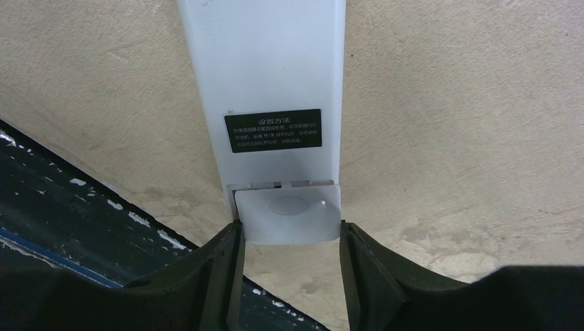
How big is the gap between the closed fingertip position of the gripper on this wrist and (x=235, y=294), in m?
0.05

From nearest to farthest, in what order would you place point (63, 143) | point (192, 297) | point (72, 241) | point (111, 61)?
point (192, 297) < point (111, 61) < point (63, 143) < point (72, 241)

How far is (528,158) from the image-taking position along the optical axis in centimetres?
15.0

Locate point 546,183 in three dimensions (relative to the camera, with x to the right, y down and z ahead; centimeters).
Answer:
(13.5, 0.8, 16.0)

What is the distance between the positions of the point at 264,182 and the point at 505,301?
106 mm

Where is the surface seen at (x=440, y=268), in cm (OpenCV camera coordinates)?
(9.5, 6.6, 19.8)

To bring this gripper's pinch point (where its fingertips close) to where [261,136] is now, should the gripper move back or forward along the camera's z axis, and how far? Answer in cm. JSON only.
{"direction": "back", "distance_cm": 2.9}

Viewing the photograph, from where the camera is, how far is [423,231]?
178 millimetres

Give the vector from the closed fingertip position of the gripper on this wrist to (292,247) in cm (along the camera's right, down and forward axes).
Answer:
(-0.1, 2.1, 3.5)

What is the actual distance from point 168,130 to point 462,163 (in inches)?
5.68

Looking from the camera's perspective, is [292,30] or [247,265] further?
[247,265]

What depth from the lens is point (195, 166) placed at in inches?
5.83

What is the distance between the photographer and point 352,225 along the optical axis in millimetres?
129

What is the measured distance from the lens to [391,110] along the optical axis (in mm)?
134

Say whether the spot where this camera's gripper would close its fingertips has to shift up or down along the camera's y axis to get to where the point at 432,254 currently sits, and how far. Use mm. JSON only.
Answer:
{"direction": "down", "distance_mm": 28}

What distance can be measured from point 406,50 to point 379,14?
1.8 cm

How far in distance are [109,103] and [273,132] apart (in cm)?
7.4

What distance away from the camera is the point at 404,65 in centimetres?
12.3

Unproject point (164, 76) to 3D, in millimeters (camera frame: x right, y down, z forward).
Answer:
(-55, -38, 123)

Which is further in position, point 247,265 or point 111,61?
point 247,265

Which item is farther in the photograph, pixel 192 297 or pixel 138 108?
pixel 138 108

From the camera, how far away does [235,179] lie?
0.13m

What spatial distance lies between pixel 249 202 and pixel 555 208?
0.570ft

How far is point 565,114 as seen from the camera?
137mm

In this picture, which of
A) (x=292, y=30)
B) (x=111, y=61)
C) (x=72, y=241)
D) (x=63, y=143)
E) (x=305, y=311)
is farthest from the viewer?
(x=305, y=311)

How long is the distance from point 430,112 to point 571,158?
8.4 centimetres

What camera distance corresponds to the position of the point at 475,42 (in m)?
0.12
